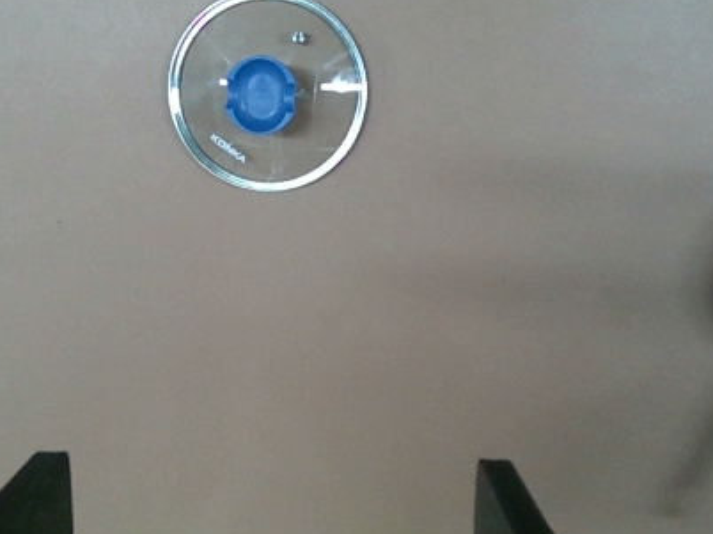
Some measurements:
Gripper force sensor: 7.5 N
Question: From the camera's viewpoint, is pixel (x=2, y=192) closer in than the lid near (x=268, y=91)? Reply YES or NO.
Answer: NO

Question: i need the depth for pixel (x=568, y=171)
(Unit: millimeters) Just the number.
Answer: 616

Question: does pixel (x=417, y=318) exceed 800 millimeters in distance from the camera
Reply YES or NO.
Answer: NO

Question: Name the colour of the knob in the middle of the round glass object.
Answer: Blue

Question: Not the pixel distance, the real one: how far is pixel (x=80, y=401) from the lid near (x=268, y=91) (millimeters)? Just the number.
Answer: 367

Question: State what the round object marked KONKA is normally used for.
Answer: Covering a pot or pan

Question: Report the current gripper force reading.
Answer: 7.5 N

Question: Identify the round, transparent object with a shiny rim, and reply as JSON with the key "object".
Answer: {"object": "glass pot lid"}

